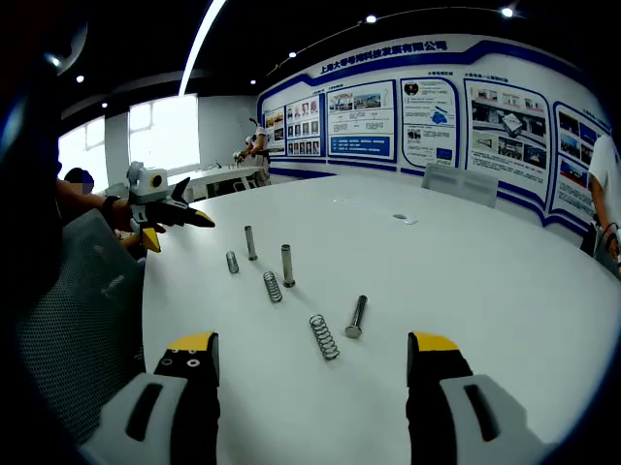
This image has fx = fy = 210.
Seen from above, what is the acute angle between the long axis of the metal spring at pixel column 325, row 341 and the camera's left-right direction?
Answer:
75 deg
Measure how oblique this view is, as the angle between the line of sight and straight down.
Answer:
67 deg
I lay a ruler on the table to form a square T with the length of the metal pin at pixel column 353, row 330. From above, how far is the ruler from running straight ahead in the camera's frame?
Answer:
65 deg
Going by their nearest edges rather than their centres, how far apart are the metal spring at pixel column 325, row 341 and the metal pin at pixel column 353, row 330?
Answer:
15 mm
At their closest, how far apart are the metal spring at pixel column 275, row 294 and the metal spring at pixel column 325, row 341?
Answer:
50 mm
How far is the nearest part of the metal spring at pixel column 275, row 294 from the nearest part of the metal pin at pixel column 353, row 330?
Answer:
90 mm
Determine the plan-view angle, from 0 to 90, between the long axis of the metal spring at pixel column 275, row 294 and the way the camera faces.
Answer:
23 deg
